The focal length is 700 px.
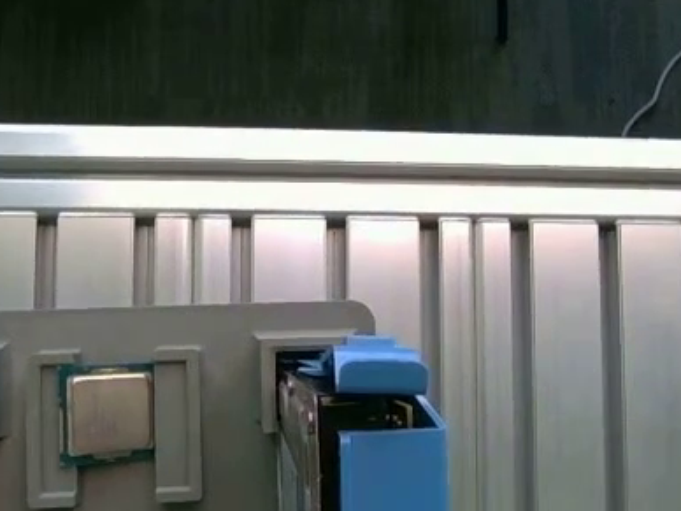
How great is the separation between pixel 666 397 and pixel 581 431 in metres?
0.04

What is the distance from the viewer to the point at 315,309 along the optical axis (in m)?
0.28

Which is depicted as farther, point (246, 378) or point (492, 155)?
point (492, 155)

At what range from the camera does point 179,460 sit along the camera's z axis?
25.5cm

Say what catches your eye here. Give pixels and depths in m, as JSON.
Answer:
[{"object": "disk", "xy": [392, 499], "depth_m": 0.121}, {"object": "processor chip", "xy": [111, 411], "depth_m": 0.252}]

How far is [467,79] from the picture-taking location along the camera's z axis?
1179 millimetres

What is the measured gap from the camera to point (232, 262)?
28.3cm

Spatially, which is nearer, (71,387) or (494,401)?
(71,387)

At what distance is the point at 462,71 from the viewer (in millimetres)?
1180

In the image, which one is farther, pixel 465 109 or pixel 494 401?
pixel 465 109

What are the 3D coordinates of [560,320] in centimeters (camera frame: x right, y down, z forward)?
(9.3, 2.8, 29.7)

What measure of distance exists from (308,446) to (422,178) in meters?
0.18

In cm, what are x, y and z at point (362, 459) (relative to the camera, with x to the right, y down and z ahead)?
(0.4, 3.6, 12.2)

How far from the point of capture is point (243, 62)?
113.7 centimetres

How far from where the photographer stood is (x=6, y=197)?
0.896 feet

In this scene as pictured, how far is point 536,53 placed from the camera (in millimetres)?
1202

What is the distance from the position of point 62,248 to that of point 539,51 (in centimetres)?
108.6

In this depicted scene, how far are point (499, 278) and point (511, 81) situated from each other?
967mm
